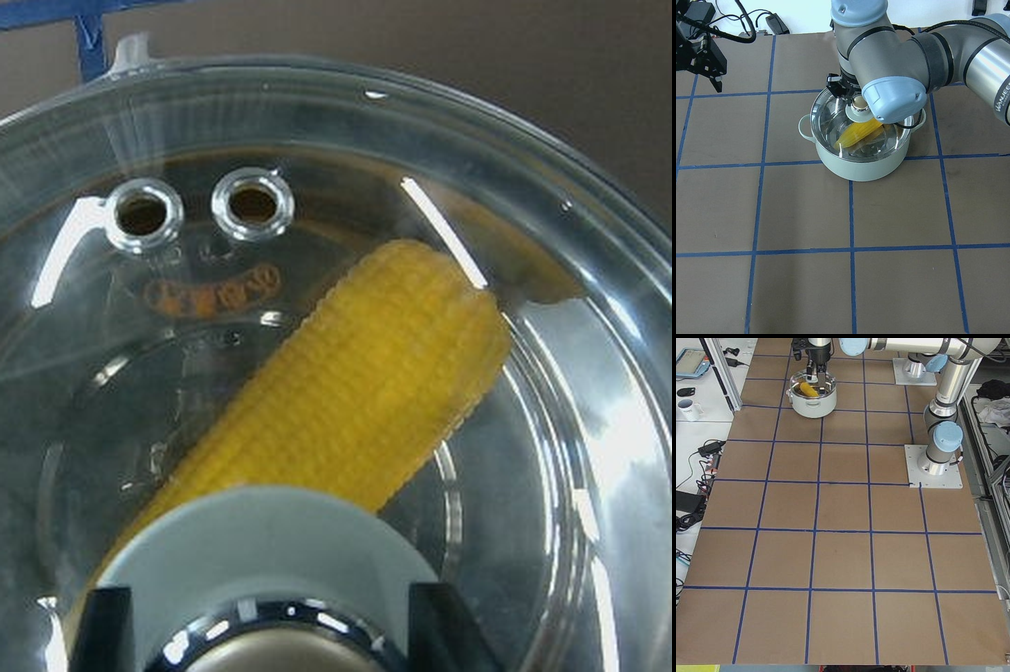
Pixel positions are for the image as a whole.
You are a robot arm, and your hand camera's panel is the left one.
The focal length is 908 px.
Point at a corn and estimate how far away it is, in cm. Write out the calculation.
Location: (356, 396)
Edge pixels: (246, 383), (382, 505)
Size in pixels = sqrt((382 - 246)**2 + (505 - 383)**2) = 183 px
Real size ~ 4.9 cm
Depth = focal length * real size / size in pixels = 908 * 4.9 / 183 = 24.3 cm
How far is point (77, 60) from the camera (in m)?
0.336
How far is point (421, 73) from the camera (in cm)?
33.5
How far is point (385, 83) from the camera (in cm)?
20.6
